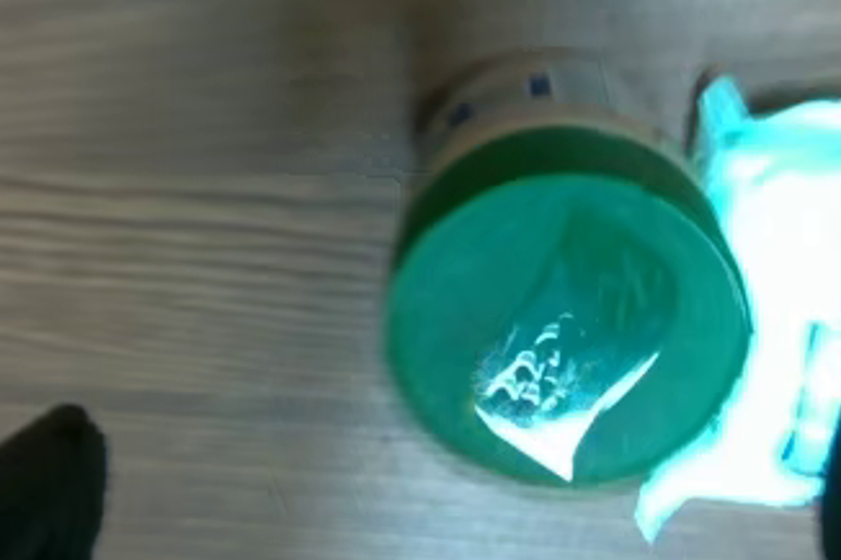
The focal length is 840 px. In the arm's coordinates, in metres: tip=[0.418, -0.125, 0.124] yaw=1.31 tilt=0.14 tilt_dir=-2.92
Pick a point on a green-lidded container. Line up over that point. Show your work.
Green-lidded container: pixel (568, 308)
Where the gripper would land: (450, 265)
Offset right in the image: about 0.020 m
Offset up in the image: about -0.007 m
Image right, in the arm's axes = (cos(yaw), sin(yaw)) = (cos(1.31), sin(1.31)) = (0.258, 0.966)
Image up, in the arm's axes = (-sin(yaw), cos(yaw)) = (-0.966, 0.258)
Move = offset right * image right + offset up * image up = 0.020 * (0.258, 0.966) + (-0.007) * (-0.966, 0.258) = (0.012, 0.018) m
Target = tip + move = (0.418, -0.125) + (0.012, 0.018) = (0.430, -0.107) m
Length of the move = sqrt(0.012^2 + 0.018^2) = 0.022 m
Lined up before moving (within 0.02 m)? 0.022 >= 0.02, so no
